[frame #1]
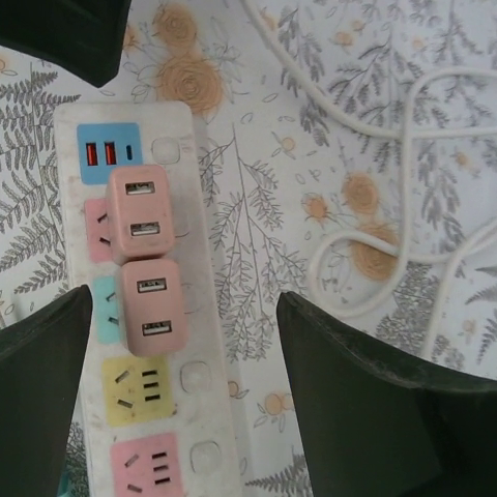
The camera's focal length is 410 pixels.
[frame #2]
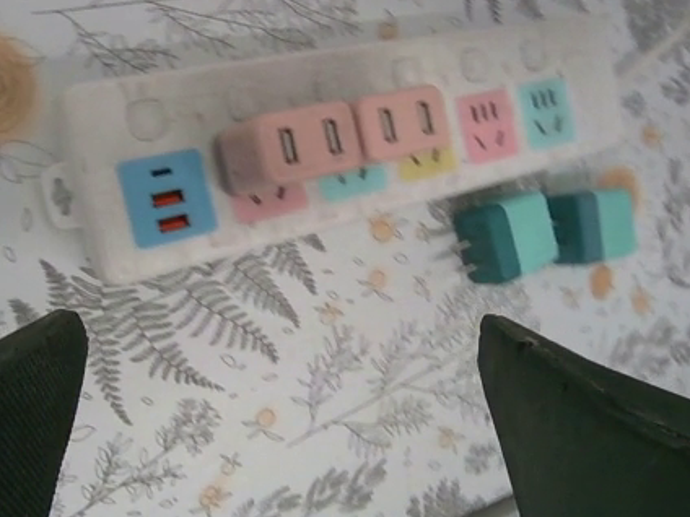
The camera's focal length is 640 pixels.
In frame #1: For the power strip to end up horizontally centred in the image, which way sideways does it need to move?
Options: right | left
right
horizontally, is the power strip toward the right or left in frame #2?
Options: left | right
right
